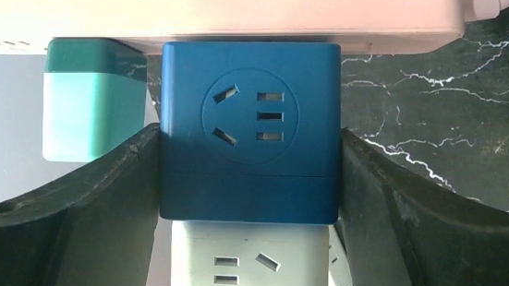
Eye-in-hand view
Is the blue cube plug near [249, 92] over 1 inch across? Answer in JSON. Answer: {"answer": true}
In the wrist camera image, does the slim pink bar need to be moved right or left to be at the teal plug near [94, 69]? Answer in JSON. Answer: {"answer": "left"}
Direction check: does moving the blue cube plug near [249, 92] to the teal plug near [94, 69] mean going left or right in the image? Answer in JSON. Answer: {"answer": "left"}
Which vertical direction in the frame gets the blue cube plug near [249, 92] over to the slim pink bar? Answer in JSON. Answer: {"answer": "up"}
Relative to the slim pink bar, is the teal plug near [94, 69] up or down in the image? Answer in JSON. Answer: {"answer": "down"}
